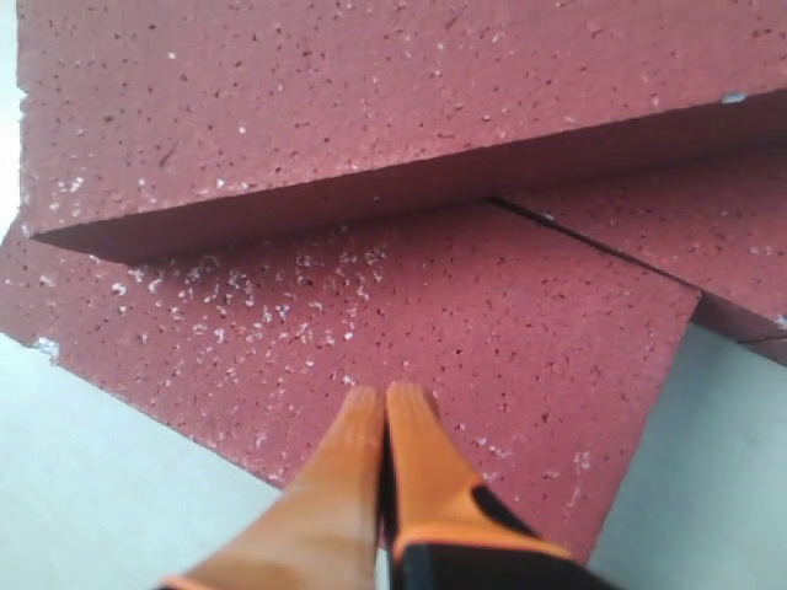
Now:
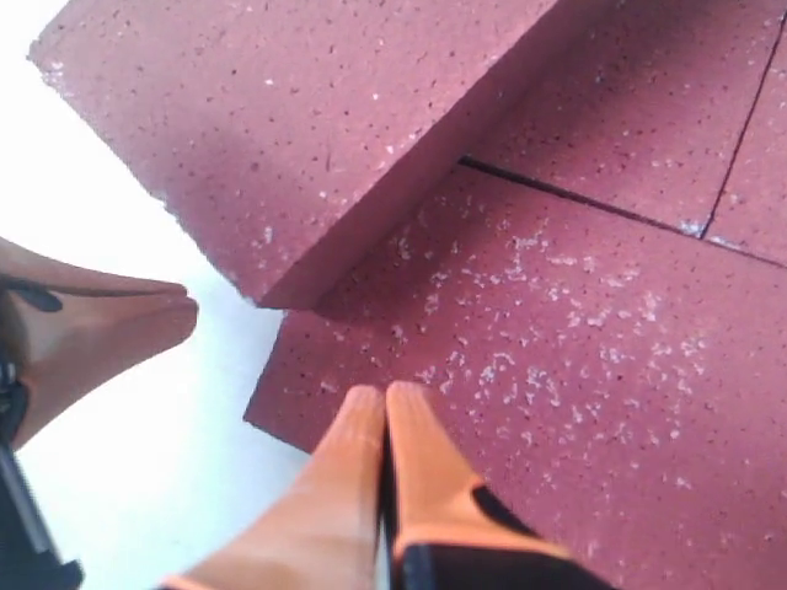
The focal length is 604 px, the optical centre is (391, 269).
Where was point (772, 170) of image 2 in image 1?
out of view
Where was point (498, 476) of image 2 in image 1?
hidden
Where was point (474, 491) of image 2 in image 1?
on the gripper
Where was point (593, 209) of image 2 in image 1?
[669, 286]
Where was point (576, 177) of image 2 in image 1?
[652, 249]
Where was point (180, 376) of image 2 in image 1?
hidden
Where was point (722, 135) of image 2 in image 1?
out of view
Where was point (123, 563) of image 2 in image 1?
out of view
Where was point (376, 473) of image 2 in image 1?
on the gripper
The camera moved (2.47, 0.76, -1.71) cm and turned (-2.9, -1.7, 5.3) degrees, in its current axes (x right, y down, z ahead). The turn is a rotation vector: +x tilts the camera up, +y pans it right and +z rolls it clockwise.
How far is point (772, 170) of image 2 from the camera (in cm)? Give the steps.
In image 1: out of view, so can't triangulate
Depth ≈ 19.8 cm
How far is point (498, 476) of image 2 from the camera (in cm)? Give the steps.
In image 1: hidden, so can't triangulate
Depth ≈ 20.5 cm
